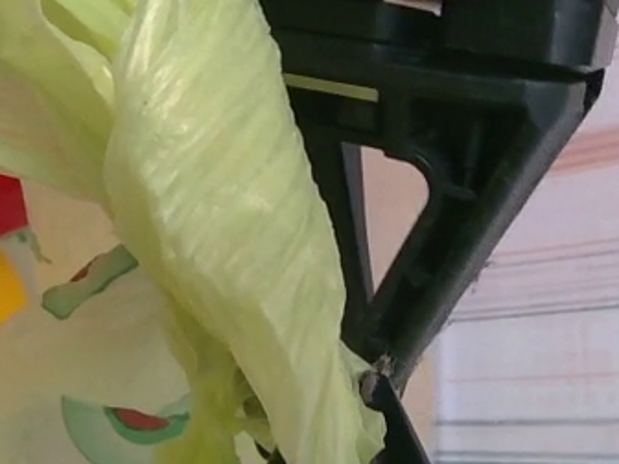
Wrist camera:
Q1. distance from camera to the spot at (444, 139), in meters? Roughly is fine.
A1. 0.09 meters

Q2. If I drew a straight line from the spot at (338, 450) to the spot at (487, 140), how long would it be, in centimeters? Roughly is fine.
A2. 4 centimeters

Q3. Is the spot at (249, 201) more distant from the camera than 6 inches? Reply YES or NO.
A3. NO

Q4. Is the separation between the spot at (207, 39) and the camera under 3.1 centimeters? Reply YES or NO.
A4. NO

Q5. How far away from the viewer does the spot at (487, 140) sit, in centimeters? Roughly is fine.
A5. 9 centimeters

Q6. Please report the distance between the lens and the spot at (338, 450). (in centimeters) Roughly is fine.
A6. 8 centimeters

